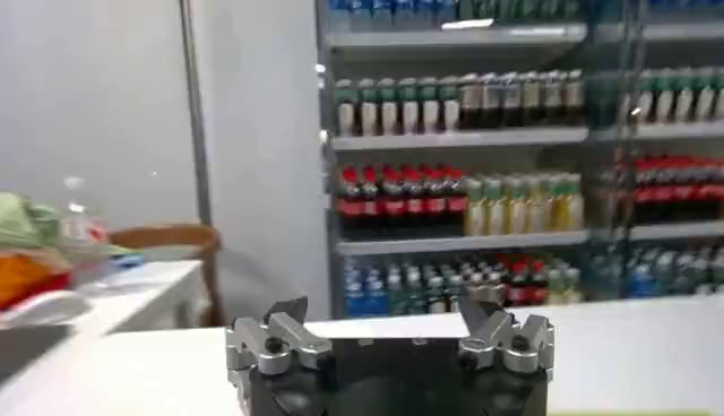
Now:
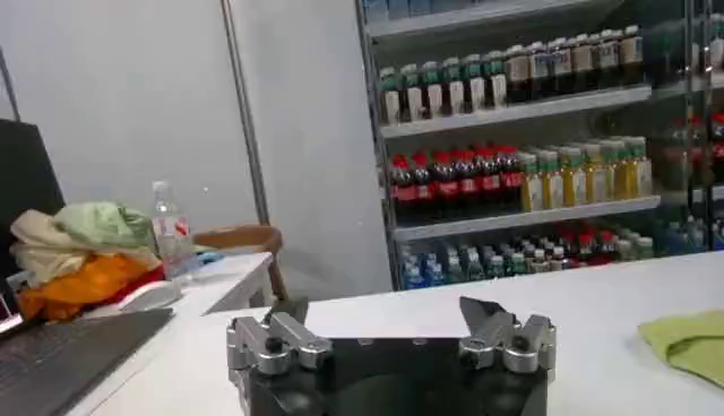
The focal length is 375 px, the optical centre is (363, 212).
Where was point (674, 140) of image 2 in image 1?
[604, 181]
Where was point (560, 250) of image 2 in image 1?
[497, 275]
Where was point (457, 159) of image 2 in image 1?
[406, 179]
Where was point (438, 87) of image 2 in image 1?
[392, 105]
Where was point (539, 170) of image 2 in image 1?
[482, 196]
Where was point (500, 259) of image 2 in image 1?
[440, 280]
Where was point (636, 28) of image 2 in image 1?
[579, 73]
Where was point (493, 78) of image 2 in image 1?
[447, 103]
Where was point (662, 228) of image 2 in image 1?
[587, 261]
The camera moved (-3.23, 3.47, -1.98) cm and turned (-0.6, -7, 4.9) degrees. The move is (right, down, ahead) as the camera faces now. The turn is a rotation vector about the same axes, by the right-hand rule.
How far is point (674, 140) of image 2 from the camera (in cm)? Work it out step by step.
Match in image 1: (604, 181)
Lens distortion: small
Without the rotation = (604, 181) rotated by (0.6, 7, -4.9) degrees = (671, 149)
Disparity in y = 149 - 140 = 9 px, too small to triangulate
Estimated depth ~ 115.9 cm
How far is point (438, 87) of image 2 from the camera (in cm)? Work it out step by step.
Match in image 1: (392, 105)
Lens distortion: small
Without the rotation = (392, 105) rotated by (0.6, 7, -4.9) degrees = (429, 95)
Disparity in x = 429 - 438 = -9 px, too small to triangulate
Estimated depth ~ 124.5 cm
